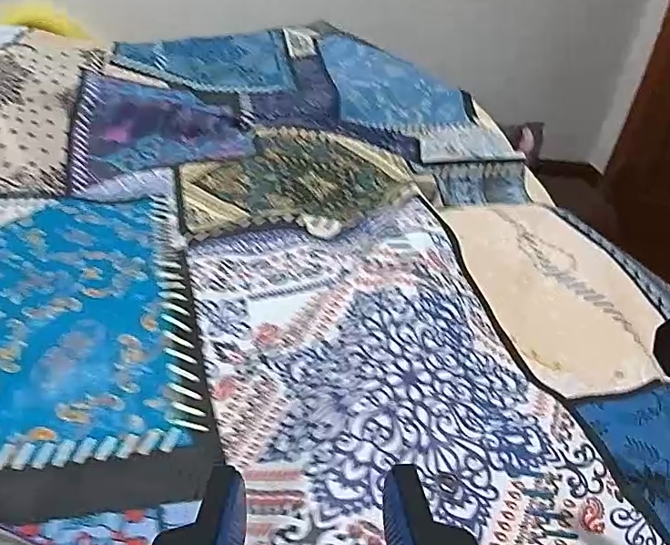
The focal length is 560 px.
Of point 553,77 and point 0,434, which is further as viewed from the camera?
point 553,77

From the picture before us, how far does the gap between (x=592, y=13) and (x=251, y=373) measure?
6.745 feet

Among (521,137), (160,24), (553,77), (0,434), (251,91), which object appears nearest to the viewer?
(0,434)

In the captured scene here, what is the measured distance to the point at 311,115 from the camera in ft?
2.261

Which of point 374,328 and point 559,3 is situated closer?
point 374,328

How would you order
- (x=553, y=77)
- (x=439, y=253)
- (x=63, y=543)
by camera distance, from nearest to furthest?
(x=63, y=543), (x=439, y=253), (x=553, y=77)

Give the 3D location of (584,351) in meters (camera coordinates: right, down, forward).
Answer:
(0.148, 0.043, 0.305)

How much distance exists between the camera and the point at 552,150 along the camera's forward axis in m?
2.147

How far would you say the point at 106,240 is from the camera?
369 millimetres

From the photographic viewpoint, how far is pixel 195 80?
70.5cm

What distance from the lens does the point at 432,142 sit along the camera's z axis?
27.36 inches

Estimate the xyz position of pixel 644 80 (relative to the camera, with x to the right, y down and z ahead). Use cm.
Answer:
(123.8, -80.6, 191.9)

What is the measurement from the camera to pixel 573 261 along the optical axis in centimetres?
40.9

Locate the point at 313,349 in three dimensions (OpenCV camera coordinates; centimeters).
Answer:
(-1.1, 3.8, 27.5)

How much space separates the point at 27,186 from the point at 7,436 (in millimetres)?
331

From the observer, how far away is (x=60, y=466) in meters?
0.218

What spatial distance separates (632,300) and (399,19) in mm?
1429

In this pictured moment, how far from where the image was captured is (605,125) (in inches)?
84.36

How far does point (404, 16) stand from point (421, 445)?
1.604m

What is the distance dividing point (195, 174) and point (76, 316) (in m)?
0.218

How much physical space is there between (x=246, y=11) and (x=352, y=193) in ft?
3.689

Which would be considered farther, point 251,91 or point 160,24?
point 160,24

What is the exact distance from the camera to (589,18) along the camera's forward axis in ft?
5.808
